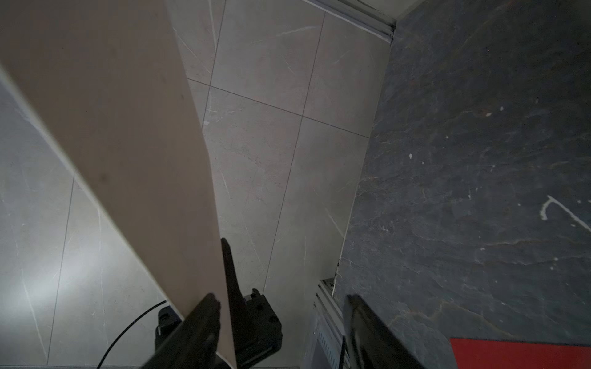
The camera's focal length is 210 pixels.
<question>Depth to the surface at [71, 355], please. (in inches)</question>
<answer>The estimated depth of the surface at [71, 355] from the camera is 21.1 inches.</answer>
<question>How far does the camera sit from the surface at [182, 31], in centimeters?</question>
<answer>The surface at [182, 31] is at a depth of 49.8 centimeters.</answer>
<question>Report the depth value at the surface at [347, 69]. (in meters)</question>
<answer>The surface at [347, 69] is at a depth of 0.598 meters.</answer>
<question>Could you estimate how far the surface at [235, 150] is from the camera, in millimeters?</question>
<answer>The z-distance from the camera to the surface at [235, 150] is 560 millimeters.</answer>
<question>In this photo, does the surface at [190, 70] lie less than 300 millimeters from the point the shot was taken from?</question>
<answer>no</answer>
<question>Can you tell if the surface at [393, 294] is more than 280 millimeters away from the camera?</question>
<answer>yes</answer>
